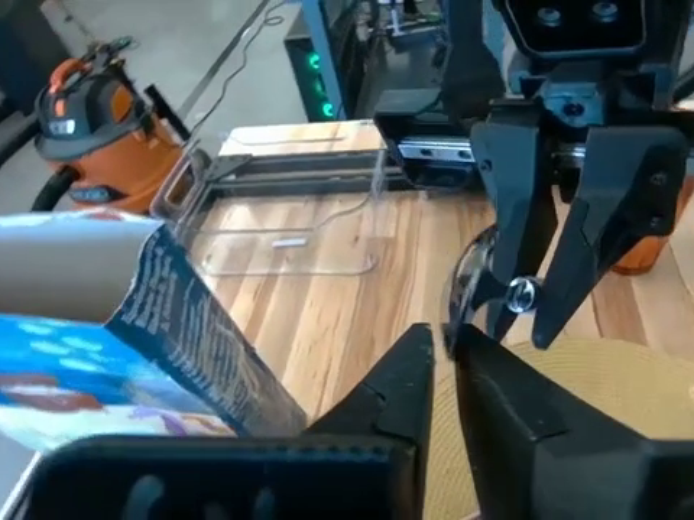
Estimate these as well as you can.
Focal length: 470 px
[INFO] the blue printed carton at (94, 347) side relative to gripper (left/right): left
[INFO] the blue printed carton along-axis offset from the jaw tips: 10 cm
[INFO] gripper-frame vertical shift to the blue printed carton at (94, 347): 6 cm down
